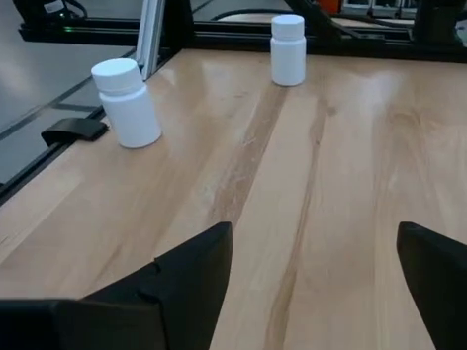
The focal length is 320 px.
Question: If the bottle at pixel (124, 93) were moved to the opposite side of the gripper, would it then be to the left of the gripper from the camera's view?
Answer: no

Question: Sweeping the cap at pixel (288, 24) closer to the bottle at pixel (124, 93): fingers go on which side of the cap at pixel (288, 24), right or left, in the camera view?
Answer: right

